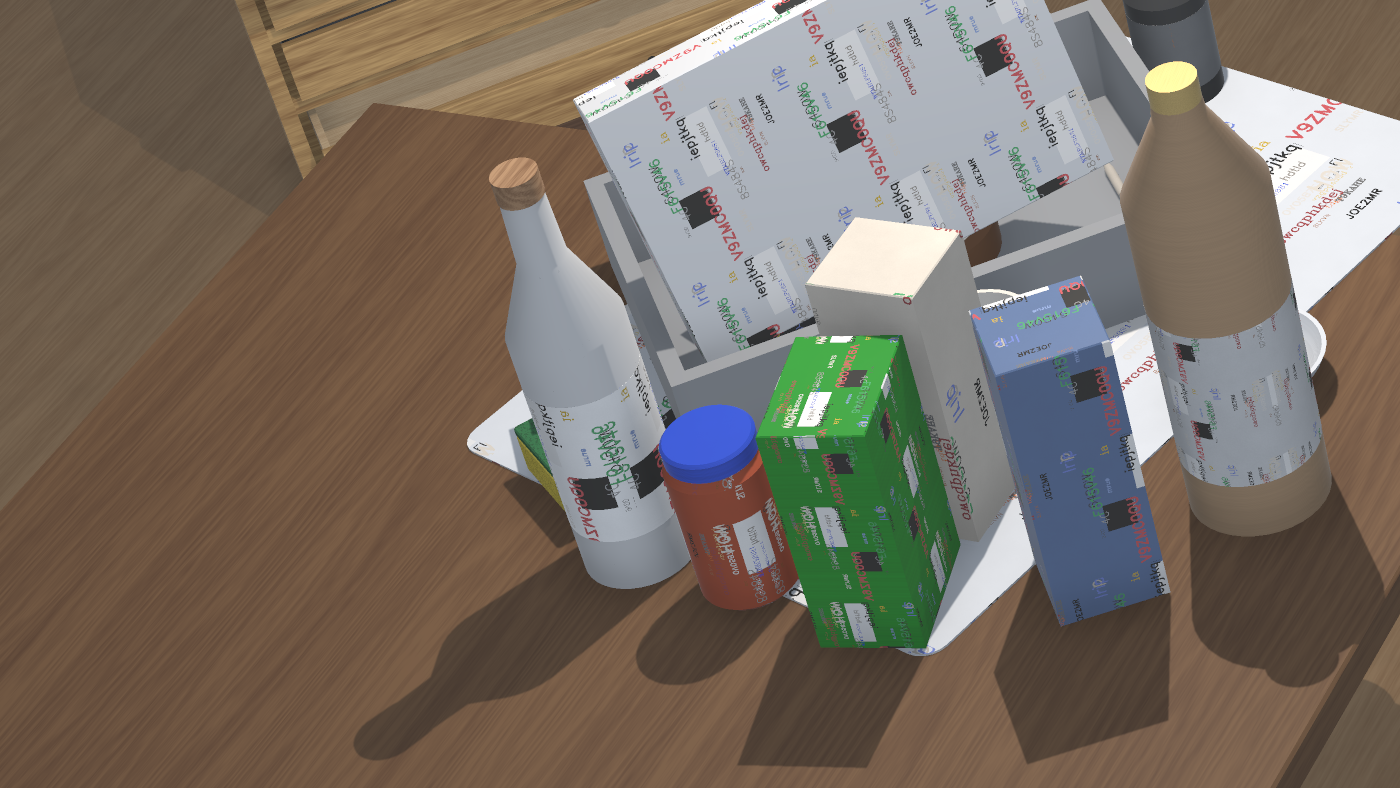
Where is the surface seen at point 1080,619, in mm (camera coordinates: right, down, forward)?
(228, 135, 2418)

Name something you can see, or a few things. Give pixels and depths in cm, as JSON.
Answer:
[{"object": "box", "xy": [859, 491], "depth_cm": 236.3}, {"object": "bottle", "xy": [586, 394], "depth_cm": 245.2}]

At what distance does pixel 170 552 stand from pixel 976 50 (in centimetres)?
63.4

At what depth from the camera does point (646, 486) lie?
2.505 meters

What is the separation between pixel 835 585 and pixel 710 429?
0.409 ft

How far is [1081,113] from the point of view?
260.8 cm

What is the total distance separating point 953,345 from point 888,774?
26.6 centimetres

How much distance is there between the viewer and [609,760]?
243.0cm

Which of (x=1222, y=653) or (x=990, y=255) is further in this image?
(x=990, y=255)

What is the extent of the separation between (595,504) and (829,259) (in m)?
0.220

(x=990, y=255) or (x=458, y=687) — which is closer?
(x=458, y=687)

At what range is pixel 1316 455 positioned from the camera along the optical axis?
7.971 ft

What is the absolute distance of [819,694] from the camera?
242.9 cm

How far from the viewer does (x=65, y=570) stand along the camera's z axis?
271.3cm

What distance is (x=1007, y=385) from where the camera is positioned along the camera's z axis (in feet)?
7.570

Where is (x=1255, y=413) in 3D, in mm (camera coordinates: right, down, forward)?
(328, 12, 2383)

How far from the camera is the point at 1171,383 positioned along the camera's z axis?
2395 mm

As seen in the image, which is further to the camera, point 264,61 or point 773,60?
point 264,61
